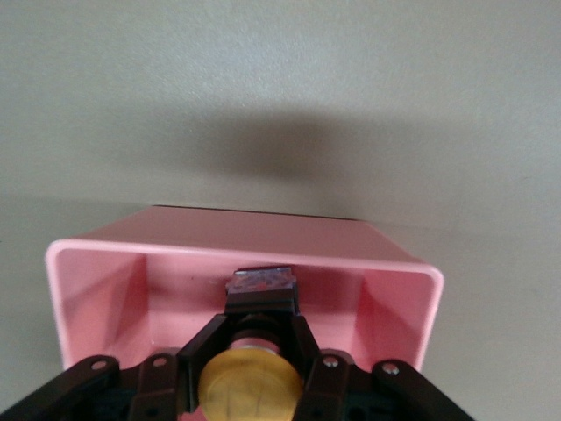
Find the real distance, not the image one, between the surface at <501, 233> and the pink bin at <244, 255>. Measure in inches. Format: JSON
Answer:
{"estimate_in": 6.4}
